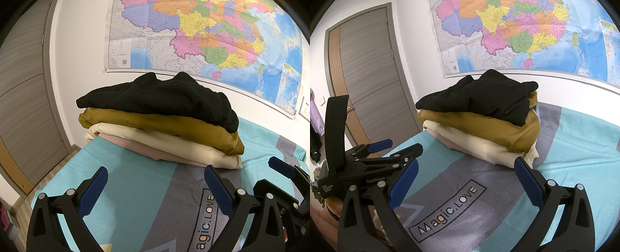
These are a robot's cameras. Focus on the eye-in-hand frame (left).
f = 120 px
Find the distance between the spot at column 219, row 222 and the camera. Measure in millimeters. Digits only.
139
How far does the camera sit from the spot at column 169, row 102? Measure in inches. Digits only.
9.0
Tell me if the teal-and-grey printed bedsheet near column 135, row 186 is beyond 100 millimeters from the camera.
Yes
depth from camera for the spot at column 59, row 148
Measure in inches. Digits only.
37.8
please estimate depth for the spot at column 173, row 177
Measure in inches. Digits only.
8.9
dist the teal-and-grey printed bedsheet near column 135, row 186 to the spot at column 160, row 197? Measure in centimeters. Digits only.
4.9
